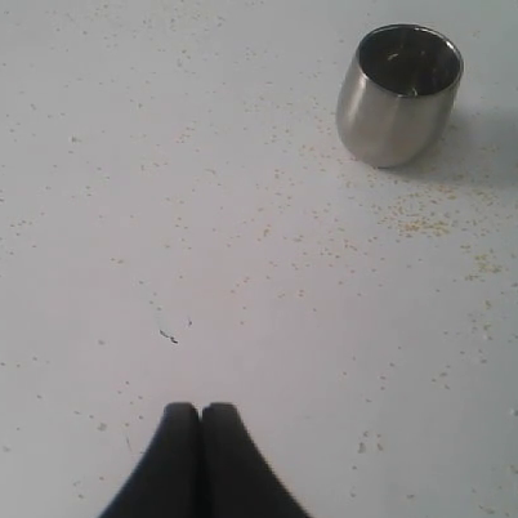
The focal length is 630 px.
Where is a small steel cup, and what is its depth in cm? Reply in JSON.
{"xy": [396, 97], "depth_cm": 39.0}
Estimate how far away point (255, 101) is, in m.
0.496
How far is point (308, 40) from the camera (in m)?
0.526
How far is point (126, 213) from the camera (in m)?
0.448
